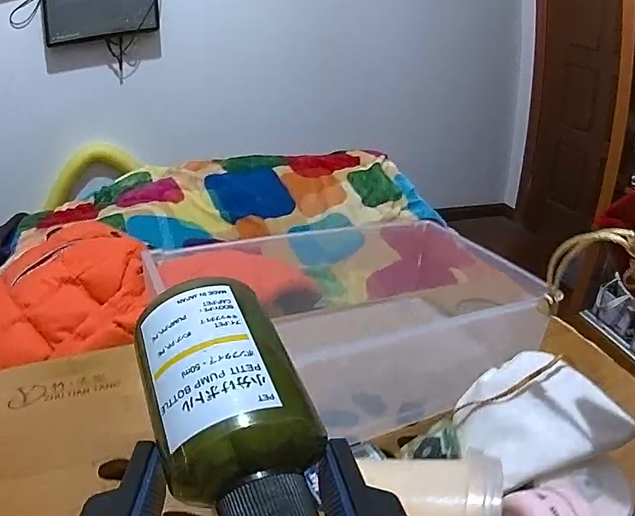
how far away is pixel (431, 400) from the camera in this shot
(in millimetres) Roughly is fine. Reply in plain English. -> Its depth is about 266 millimetres.
how far away is pixel (101, 479) from the camera in this shot
(in millimetres) Roughly is fine. Reply in plain English. -> Its depth is about 210 millimetres.
how far away is pixel (199, 212) from the camera in this shot
(in millimetres) Roughly is fine. Reply in plain English. -> Its depth is about 879 millimetres.
how far away is pixel (210, 154) from the camera in this shot
(in millimetres) Roughly is fine. Reply in plain English. -> Its depth is about 1762 millimetres.
how far away is pixel (170, 116) from the camera in this shot
(in millimetres) Roughly is fine. Reply in plain English. -> Its depth is about 1626 millimetres.
how far away is pixel (242, 168) from the camera in this shot
(in millimetres) Roughly is fine. Reply in plain English. -> Its depth is about 969 millimetres.
